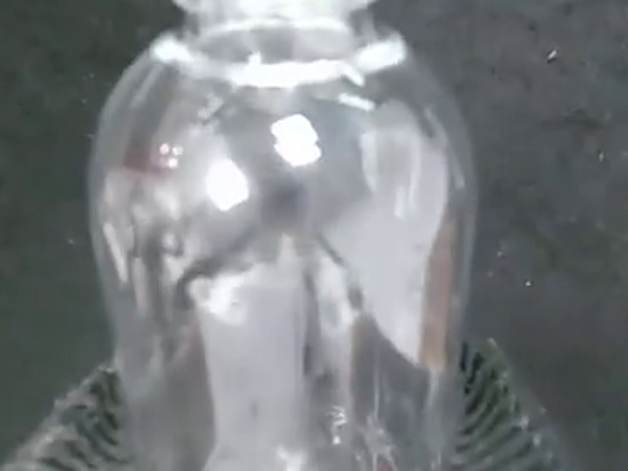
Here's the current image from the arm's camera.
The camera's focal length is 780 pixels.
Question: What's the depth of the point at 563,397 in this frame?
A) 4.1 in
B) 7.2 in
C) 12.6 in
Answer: B

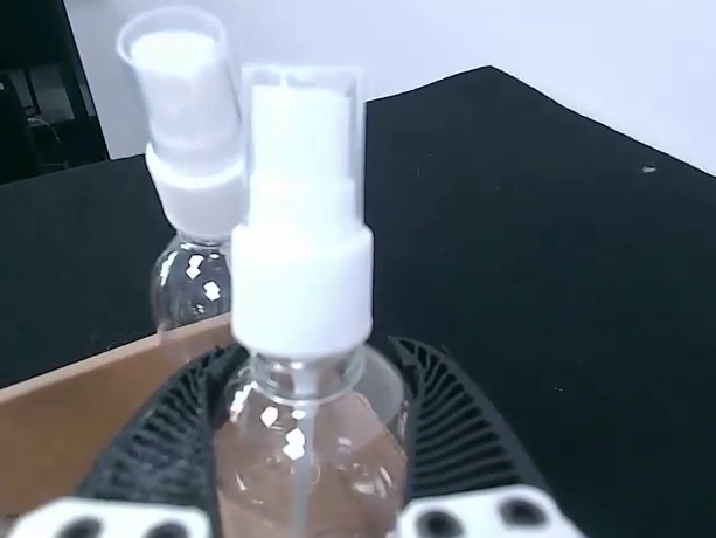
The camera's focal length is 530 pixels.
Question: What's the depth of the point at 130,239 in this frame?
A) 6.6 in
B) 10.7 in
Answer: B

